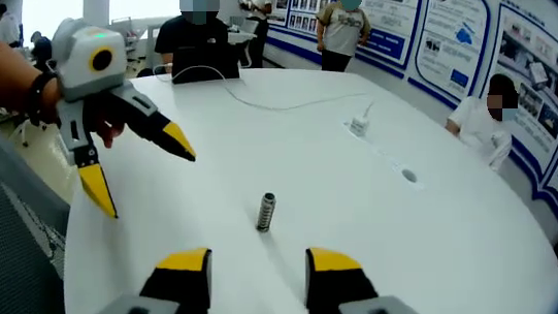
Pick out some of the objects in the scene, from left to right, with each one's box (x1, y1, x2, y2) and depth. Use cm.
1. black laptop: [172, 43, 239, 84], 64.1 cm
2. metal spring: [257, 193, 275, 231], 22.3 cm
3. white power adapter: [350, 102, 373, 137], 47.0 cm

